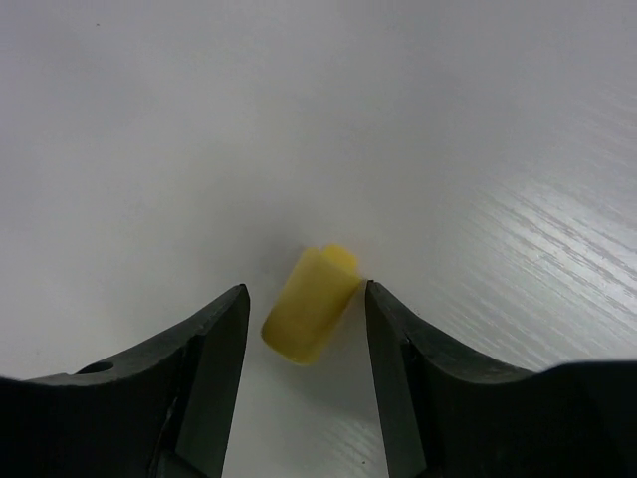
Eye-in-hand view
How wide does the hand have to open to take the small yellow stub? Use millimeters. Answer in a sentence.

A gripper closing on the small yellow stub needs an opening of about 23 mm.

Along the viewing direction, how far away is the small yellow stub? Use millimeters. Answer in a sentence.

From the lens, the small yellow stub is about 142 mm away.

